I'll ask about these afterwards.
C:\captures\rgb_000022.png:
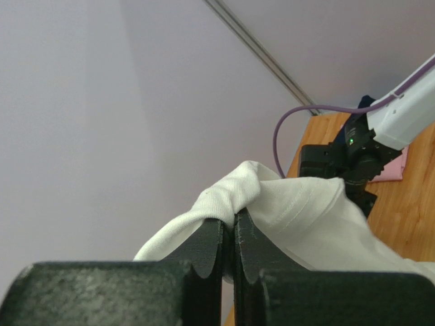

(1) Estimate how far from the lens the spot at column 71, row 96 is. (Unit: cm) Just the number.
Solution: 68.1
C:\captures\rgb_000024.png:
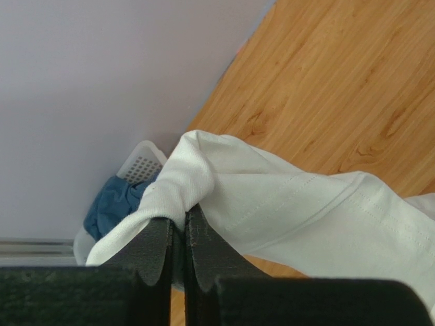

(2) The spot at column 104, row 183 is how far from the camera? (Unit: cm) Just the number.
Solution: 74.6
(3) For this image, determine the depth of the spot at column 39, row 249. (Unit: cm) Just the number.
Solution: 72.9
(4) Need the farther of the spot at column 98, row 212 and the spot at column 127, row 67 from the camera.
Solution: spot at column 98, row 212
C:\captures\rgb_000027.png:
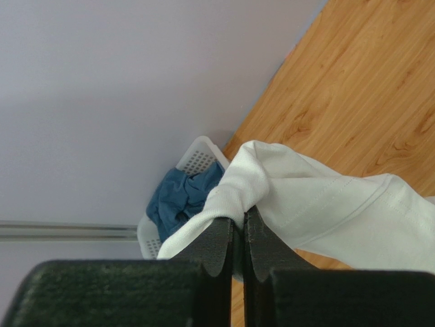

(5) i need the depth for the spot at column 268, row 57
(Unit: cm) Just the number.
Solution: 66.9
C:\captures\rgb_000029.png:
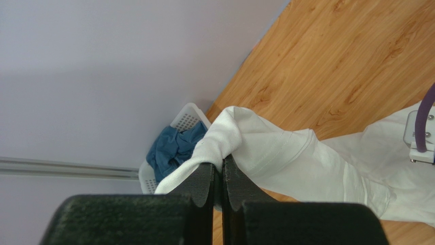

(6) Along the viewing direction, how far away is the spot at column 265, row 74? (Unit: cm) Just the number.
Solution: 66.6
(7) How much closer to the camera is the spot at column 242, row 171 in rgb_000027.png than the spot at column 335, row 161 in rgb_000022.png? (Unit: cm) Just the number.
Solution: 31.5
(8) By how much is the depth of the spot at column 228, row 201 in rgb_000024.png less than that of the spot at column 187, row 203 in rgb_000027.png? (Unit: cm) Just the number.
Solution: 55.4
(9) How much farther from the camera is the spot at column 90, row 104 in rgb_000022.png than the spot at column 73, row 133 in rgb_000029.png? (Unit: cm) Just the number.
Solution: 11.2
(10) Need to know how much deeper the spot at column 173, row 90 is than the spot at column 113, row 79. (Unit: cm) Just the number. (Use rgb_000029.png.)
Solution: 11.3
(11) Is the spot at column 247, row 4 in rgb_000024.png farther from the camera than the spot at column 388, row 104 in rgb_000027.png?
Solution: Yep.
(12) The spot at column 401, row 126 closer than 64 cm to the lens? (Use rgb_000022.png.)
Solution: Yep.
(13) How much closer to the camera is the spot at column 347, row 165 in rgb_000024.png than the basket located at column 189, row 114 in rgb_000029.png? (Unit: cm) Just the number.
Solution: 16.3
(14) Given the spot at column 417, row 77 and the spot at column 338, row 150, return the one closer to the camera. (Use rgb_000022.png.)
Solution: spot at column 417, row 77
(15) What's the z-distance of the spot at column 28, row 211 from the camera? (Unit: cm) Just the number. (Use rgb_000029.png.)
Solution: 53.6
